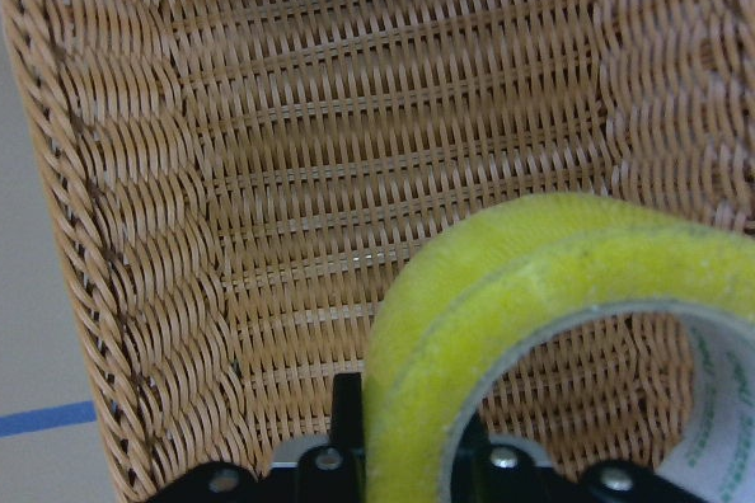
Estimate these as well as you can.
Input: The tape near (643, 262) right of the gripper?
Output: Yep
